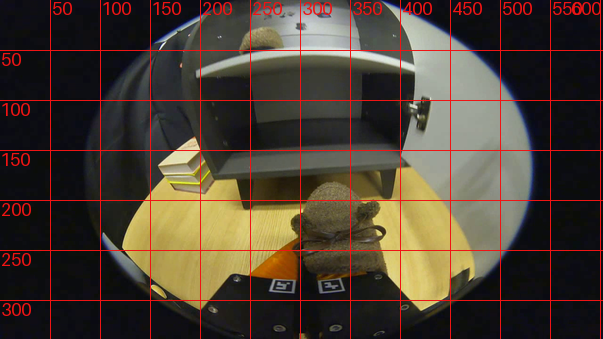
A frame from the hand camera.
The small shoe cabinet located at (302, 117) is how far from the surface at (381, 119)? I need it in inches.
9.2
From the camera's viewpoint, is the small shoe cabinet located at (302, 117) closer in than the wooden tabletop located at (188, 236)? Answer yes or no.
No
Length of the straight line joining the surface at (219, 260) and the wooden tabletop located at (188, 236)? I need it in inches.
4.4
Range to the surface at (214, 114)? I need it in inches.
8.1
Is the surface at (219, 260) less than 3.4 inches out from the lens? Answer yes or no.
No
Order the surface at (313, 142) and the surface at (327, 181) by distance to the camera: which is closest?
surface at (313, 142)
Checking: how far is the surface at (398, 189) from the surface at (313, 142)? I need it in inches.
9.7
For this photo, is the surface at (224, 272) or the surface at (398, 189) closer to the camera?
surface at (224, 272)
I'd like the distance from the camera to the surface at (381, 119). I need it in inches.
12.5
